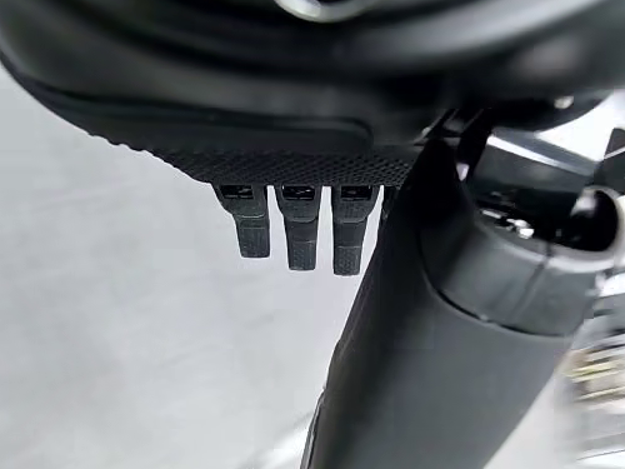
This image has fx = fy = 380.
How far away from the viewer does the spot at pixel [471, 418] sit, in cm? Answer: 6.5 cm
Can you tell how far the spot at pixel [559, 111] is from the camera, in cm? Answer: 5.3 cm
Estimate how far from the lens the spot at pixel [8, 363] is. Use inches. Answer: 20.1 in
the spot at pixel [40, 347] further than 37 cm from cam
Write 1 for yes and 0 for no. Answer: 1
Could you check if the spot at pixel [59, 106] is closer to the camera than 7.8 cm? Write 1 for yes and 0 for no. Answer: 1
